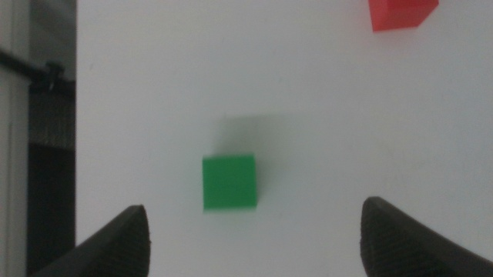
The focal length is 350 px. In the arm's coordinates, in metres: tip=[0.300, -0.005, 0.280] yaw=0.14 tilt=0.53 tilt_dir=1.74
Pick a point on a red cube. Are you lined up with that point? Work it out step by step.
Red cube: pixel (400, 13)
Going straight down, the gripper lands at: (258, 207)
Error right in the image ≈ 0.148 m
Error up in the image ≈ 0.186 m
Image right, in the arm's axes = (cos(yaw), sin(yaw)) = (cos(0.14), sin(0.14)) = (0.990, 0.140)
Image up, in the arm's axes = (-sin(yaw), cos(yaw)) = (-0.140, 0.990)
Move = error right × image right + error up × image up = 0.148 × (0.990, 0.140) + 0.186 × (-0.140, 0.990) = (0.120, 0.205) m
Target = tip + move = (0.300, -0.005) + (0.120, 0.205) = (0.420, 0.200) m
Length of the move = √(0.120² + 0.205²) = 0.238 m
Lined up (within 0.02 m)? 0.238 ≥ 0.02, so no
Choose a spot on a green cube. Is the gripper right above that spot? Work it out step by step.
Green cube: pixel (229, 182)
Going straight down, the gripper lands at: (258, 207)
Error right in the image ≈ -0.026 m
Error up in the image ≈ 0.024 m
Image right, in the arm's axes = (cos(yaw), sin(yaw)) = (cos(0.14), sin(0.14)) = (0.990, 0.140)
Image up, in the arm's axes = (-sin(yaw), cos(yaw)) = (-0.140, 0.990)
Move = error right × image right + error up × image up = -0.026 × (0.990, 0.140) + 0.024 × (-0.140, 0.990) = (-0.029, 0.020) m
Target = tip + move = (0.300, -0.005) + (-0.029, 0.020) = (0.271, 0.015) m
Length of the move = √((-0.029)² + 0.020²) = 0.035 m
Lined up (within 0.02 m)? 0.035 ≥ 0.02, so no
